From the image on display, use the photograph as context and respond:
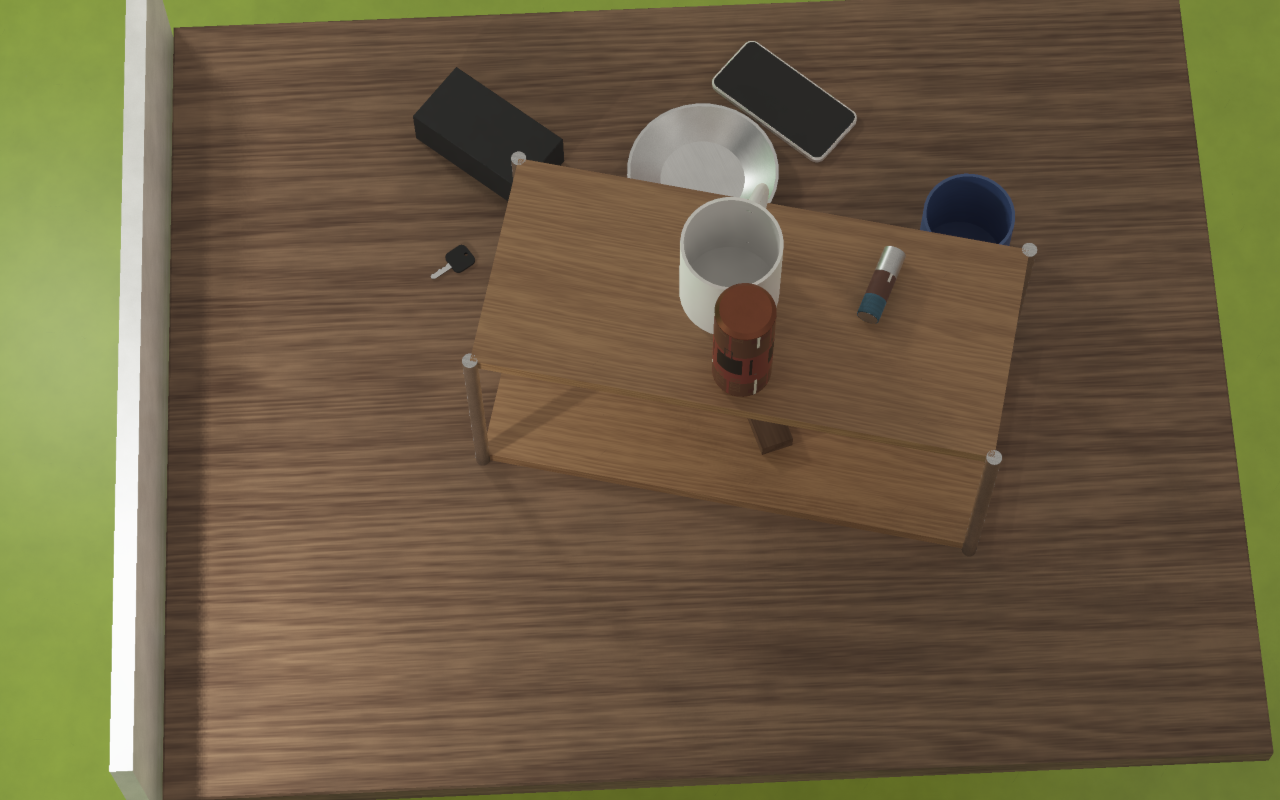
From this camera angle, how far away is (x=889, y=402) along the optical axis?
2.78 meters

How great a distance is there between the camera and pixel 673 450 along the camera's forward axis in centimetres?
300.6

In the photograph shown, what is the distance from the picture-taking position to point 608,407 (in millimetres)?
3023

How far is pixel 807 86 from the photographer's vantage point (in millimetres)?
3162

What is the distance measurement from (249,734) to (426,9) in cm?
140.4

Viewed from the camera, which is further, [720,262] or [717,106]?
[717,106]

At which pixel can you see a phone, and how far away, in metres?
(784, 101), 3.156 metres

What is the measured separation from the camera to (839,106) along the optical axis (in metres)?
3.15

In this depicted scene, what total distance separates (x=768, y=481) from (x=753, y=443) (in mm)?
41

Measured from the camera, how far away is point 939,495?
2.99 m

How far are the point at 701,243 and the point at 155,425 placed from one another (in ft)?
1.88

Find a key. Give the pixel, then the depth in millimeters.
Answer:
(456, 261), 3095 millimeters

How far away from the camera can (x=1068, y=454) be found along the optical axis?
9.901 ft

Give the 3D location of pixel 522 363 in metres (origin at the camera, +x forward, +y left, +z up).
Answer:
(2.796, 0.105, 0.032)

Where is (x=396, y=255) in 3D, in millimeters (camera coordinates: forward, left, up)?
(3102, 241, 143)

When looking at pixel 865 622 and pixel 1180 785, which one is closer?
pixel 865 622

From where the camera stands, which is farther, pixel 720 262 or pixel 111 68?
pixel 111 68

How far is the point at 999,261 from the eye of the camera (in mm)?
2832

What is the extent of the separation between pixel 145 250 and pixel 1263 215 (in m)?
1.58
